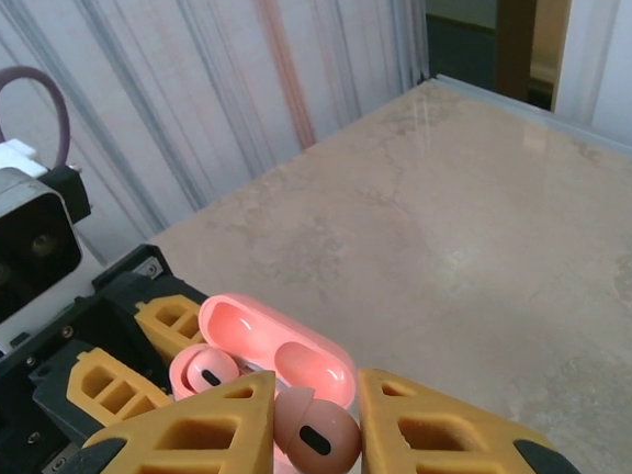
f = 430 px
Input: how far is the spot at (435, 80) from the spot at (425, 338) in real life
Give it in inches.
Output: 20.9 inches
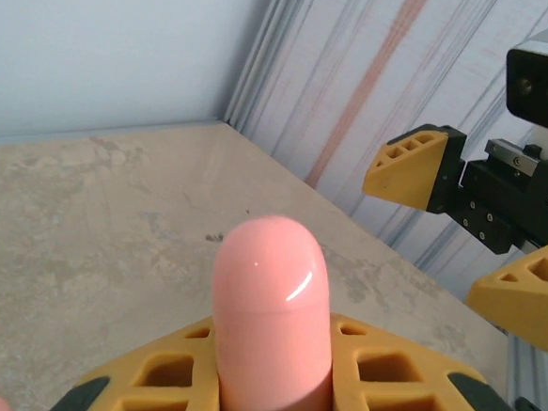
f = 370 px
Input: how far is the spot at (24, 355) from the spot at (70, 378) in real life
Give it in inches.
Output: 1.6 inches
